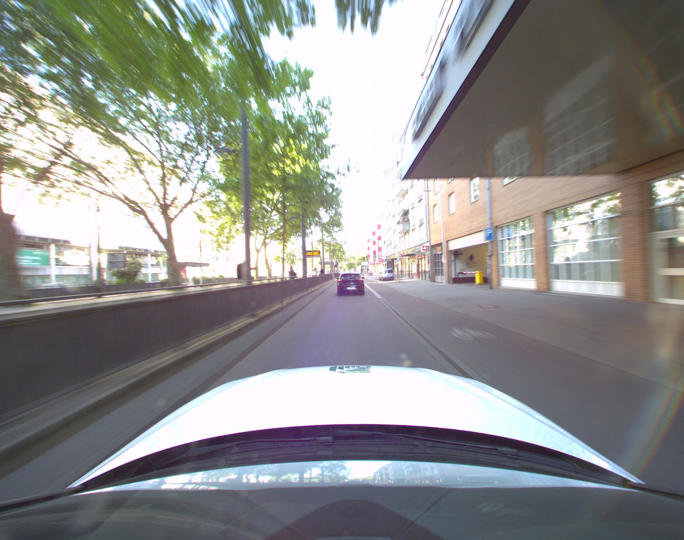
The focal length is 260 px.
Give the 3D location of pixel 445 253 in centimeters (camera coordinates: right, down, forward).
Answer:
(914, -136, 2381)

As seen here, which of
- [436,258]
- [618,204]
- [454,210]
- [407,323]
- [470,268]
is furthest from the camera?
[436,258]

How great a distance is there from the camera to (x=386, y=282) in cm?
3164

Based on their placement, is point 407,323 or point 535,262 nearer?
point 407,323

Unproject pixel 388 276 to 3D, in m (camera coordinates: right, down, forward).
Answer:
(5.49, 1.00, 33.83)

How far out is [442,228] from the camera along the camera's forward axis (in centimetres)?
2356

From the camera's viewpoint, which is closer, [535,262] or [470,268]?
[535,262]

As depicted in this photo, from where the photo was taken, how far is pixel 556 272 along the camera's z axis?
39.2ft

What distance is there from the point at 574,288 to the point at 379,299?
330 inches

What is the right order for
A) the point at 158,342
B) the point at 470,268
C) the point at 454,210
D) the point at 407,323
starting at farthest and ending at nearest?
1. the point at 470,268
2. the point at 454,210
3. the point at 407,323
4. the point at 158,342

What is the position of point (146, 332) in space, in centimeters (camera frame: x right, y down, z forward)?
(-252, 80, 321)

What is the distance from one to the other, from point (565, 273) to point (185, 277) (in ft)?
101

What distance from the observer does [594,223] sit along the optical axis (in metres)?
10.2

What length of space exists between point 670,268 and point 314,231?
1952 centimetres

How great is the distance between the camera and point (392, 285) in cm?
2683

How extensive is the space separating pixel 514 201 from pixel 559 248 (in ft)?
11.4

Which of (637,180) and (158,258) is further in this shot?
(158,258)

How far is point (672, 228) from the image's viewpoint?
7.50 m

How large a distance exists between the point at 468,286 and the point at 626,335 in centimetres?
1599

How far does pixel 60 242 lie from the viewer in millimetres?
34788

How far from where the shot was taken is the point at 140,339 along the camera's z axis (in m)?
3.09

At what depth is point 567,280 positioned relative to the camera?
11.1 meters

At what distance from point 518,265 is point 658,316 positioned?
8053 mm
